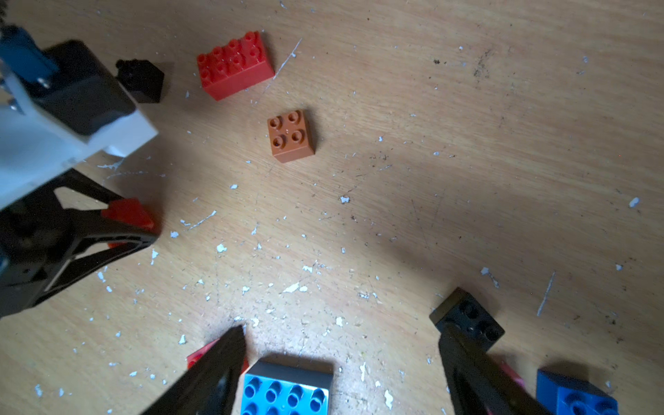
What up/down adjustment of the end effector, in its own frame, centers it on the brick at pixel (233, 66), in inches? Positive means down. -3.9
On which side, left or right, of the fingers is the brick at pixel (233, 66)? left
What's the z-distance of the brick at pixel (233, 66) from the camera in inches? 8.3
